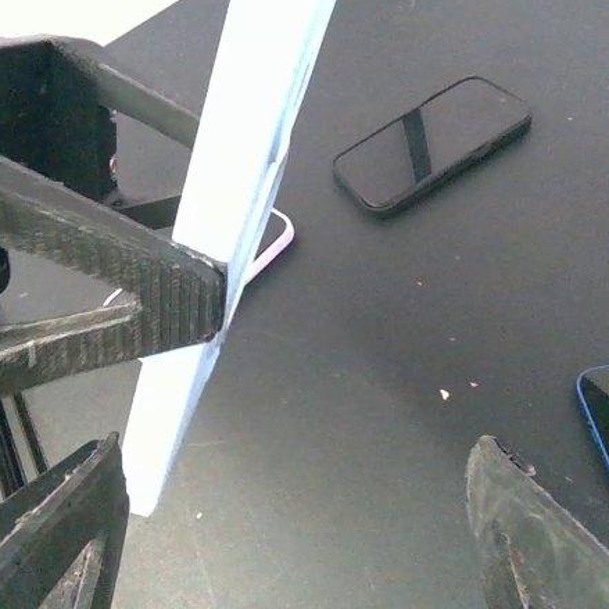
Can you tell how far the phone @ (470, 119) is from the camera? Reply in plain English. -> Its depth is about 420 mm.
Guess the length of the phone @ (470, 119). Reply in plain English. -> It's about 151 mm long.
